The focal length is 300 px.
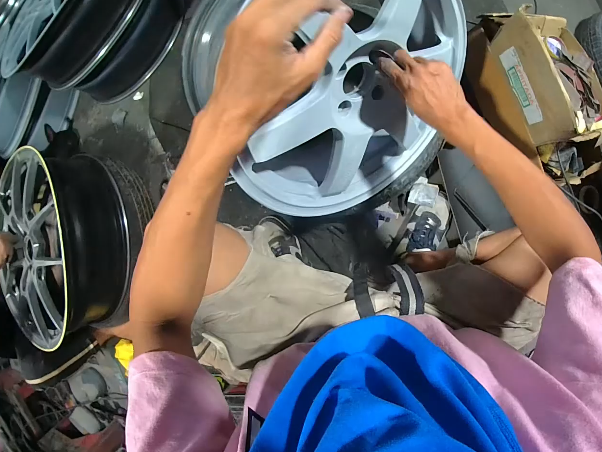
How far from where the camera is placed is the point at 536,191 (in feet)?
0.821

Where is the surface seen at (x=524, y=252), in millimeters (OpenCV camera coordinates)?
(352, 39, 371)

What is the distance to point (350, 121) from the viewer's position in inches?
17.32

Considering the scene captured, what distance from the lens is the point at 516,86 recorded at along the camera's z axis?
0.487 metres

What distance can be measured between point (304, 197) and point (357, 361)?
314 mm

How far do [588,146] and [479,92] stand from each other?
1.113 feet

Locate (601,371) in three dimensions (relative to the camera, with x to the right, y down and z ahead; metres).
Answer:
(0.220, 0.111, 0.112)

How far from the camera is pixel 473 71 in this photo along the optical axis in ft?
2.006

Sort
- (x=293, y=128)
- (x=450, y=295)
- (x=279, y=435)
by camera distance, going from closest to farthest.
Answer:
(x=279, y=435) < (x=293, y=128) < (x=450, y=295)

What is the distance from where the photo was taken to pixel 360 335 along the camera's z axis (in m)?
0.281

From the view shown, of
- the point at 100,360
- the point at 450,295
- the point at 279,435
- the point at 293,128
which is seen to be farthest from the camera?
the point at 100,360

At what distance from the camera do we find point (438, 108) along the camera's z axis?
33.7 centimetres

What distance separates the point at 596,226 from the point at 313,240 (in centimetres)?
91.3

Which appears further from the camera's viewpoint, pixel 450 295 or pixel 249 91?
pixel 450 295

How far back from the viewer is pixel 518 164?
269 mm

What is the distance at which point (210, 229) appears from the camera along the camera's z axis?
277 millimetres

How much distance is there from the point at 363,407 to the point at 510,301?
1.094ft

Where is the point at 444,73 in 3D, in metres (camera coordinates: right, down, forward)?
(0.186, -0.212, 0.329)

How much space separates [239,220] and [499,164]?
0.663 metres

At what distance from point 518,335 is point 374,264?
43.0 cm

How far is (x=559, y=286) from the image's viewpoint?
206mm

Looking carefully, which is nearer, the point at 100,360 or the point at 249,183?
the point at 249,183
